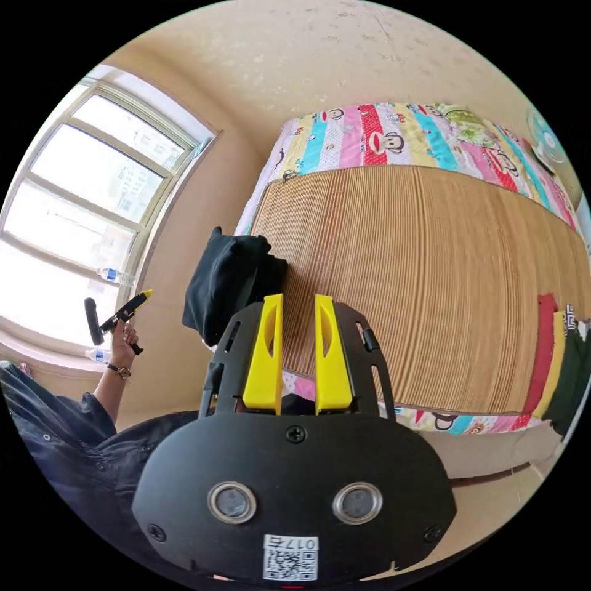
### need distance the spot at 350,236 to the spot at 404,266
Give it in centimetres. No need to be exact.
Around 24 centimetres.

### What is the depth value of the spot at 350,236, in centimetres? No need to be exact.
Around 64 centimetres.

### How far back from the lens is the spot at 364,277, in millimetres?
Around 589 millimetres.

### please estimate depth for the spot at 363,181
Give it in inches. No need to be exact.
Around 25 inches.

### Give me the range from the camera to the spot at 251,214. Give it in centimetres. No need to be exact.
Around 93 centimetres.

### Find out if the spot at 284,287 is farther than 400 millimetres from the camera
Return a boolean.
True

